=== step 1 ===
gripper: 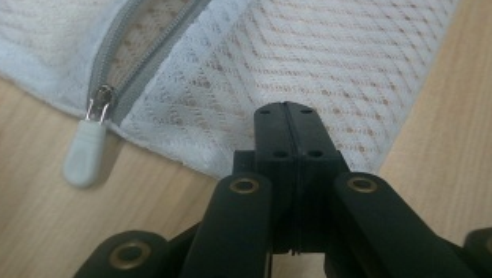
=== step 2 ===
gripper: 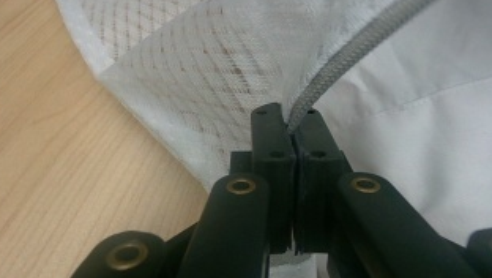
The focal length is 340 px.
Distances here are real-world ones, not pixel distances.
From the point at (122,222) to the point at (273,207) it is 10.3 centimeters.
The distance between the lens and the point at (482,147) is 16.7 centimeters.
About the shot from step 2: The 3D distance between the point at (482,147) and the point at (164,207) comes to 16.0 centimeters.
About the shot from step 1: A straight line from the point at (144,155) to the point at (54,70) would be 4.0 centimeters long.
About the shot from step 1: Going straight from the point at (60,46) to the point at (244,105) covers 6.2 centimeters.
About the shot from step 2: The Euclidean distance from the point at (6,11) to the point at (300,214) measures 21.3 centimeters.
